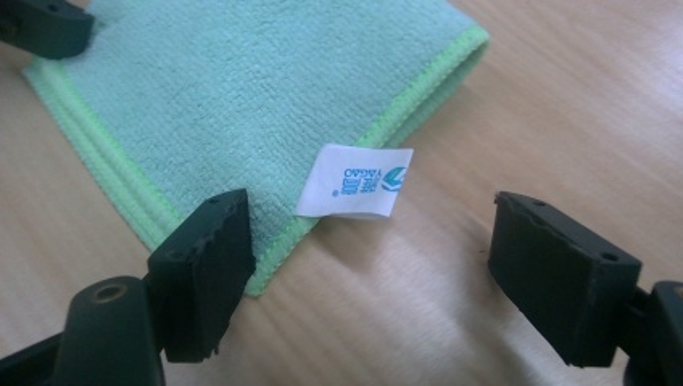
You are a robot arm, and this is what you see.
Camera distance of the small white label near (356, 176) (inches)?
~3.5 inches
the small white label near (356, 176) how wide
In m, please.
~0.023 meters
